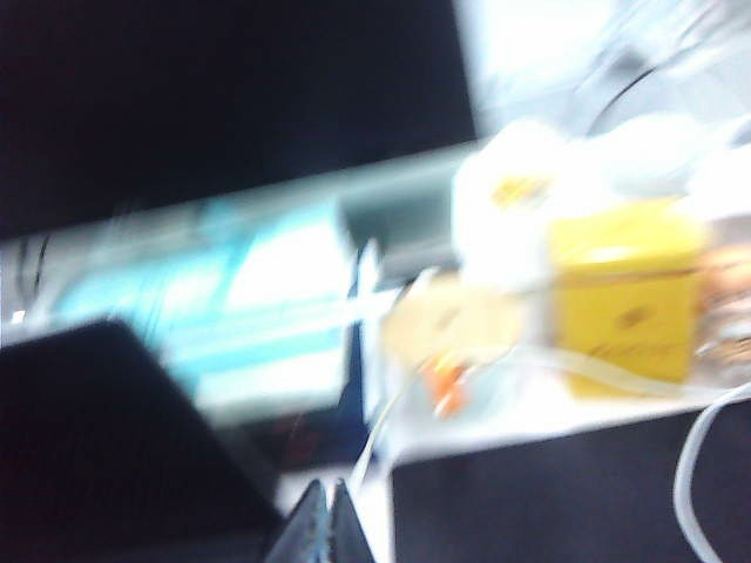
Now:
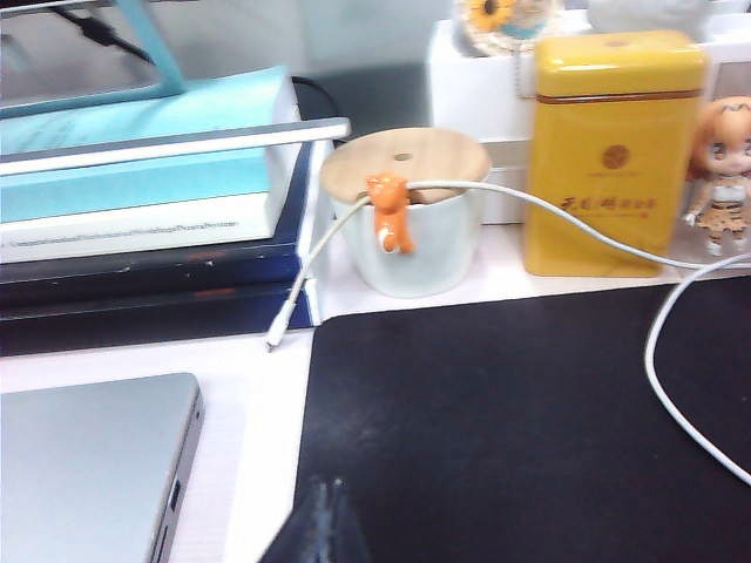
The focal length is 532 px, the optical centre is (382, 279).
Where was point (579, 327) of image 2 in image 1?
[616, 462]
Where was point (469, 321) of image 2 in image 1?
[520, 459]
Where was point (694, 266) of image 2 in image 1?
[714, 392]
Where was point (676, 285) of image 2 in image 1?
[700, 414]
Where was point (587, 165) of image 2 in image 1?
[609, 323]
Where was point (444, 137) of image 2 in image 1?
[480, 291]
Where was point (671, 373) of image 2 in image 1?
[699, 510]
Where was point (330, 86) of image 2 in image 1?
[369, 210]
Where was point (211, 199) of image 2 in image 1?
[290, 370]
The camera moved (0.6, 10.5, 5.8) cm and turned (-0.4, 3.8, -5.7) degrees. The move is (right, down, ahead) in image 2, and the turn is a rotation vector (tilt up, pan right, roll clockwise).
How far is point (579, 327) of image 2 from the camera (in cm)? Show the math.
Match in image 1: (616, 462)
Lens distortion: small
Without the rotation = (616, 462) rotated by (0.4, -3.8, 5.7) degrees = (556, 473)
Disparity in y = 473 - 327 = 146 px
Pixels from centre = 473 - 279 = 194 px
Depth = (focal length × move down - pixels from centre × move ahead) / disparity = (532 × 10.5 - 194 × 5.8) / 146 = (5586 - 1125.2) / 146 = 4460.8 / 146 = 30.6 cm
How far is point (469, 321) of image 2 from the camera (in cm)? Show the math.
Match in image 1: (520, 459)
Lens distortion: small
Without the rotation = (520, 459) rotated by (0.4, -3.8, 5.7) degrees = (465, 463)
Disparity in y = 463 - 321 = 142 px
Pixels from centre = 463 - 279 = 184 px
Depth = (focal length × move down - pixels from centre × move ahead) / disparity = (532 × 10.5 - 184 × 5.8) / 142 = (5586 - 1067.2) / 142 = 4518.8 / 142 = 31.8 cm
